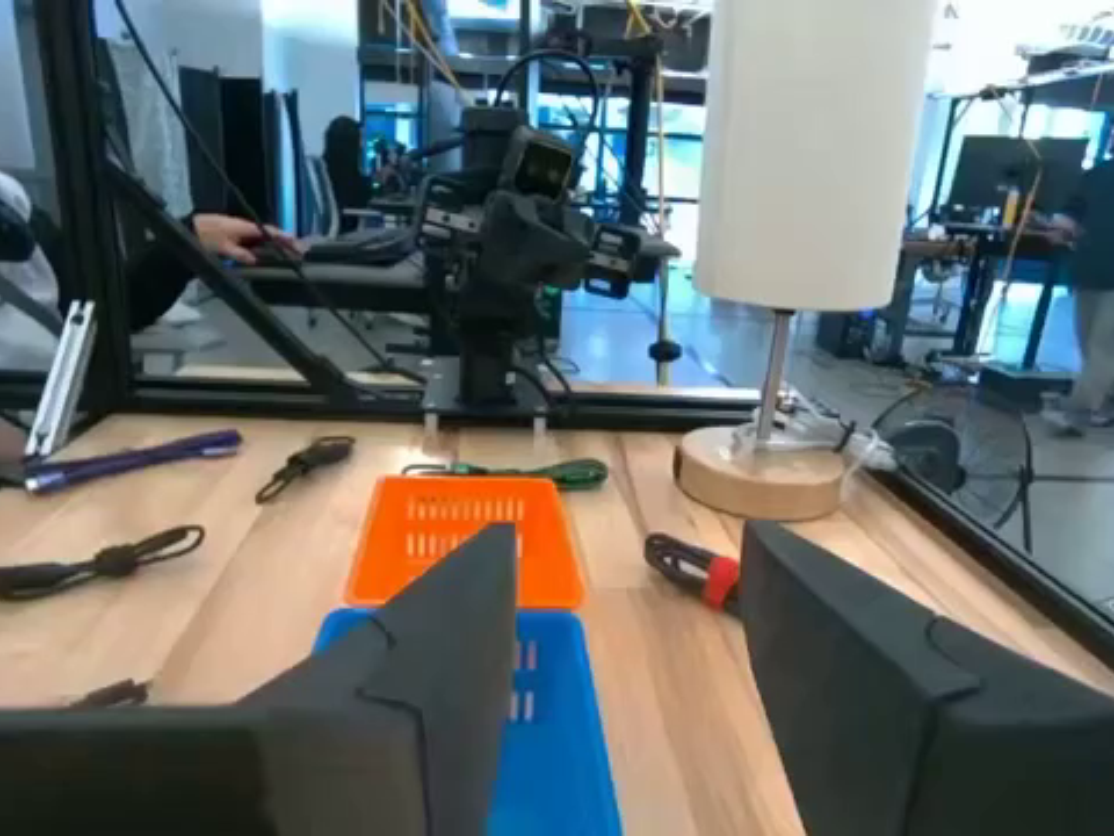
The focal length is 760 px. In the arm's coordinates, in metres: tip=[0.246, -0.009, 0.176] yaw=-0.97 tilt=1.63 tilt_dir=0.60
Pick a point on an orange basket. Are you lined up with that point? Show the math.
Orange basket: at (428, 509)
Spot straight below the gripper: below the image
Gap right in the image ≈ -0.085 m
Gap up in the image ≈ 0.338 m
Image right, in the arm's axes = (cos(yaw), sin(yaw)) = (cos(-0.97), sin(-0.97)) = (0.565, -0.825)
Image up, in the arm's axes = (-sin(yaw), cos(yaw)) = (0.825, 0.565)
Move = gap right * image right + gap up * image up = -0.085 * (0.565, -0.825) + 0.338 * (0.825, 0.565) = (0.231, 0.261) m
New position = tip + move = (0.246, -0.009) + (0.231, 0.261) = (0.477, 0.252) m
Length of the move = sqrt(0.231^2 + 0.261^2) = 0.349 m
Lined up (within 0.02 m)? 0.349 >= 0.02, so no
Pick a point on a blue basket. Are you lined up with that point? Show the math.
Blue basket: at (553, 790)
Spot straight below the gripper: below the image
Gap right in the image ≈ -0.001 m
Gap up in the image ≈ 0.127 m
Image right, in the arm's axes = (cos(yaw), sin(yaw)) = (cos(-0.97), sin(-0.97)) = (0.565, -0.825)
Image up, in the arm's axes = (-sin(yaw), cos(yaw)) = (0.825, 0.565)
Move = gap right * image right + gap up * image up = -0.001 * (0.565, -0.825) + 0.127 * (0.825, 0.565) = (0.104, 0.073) m
New position = tip + move = (0.246, -0.009) + (0.104, 0.073) = (0.350, 0.064) m
Length of the move = sqrt(0.104^2 + 0.073^2) = 0.127 m
Lined up (within 0.02 m)? 0.127 >= 0.02, so no
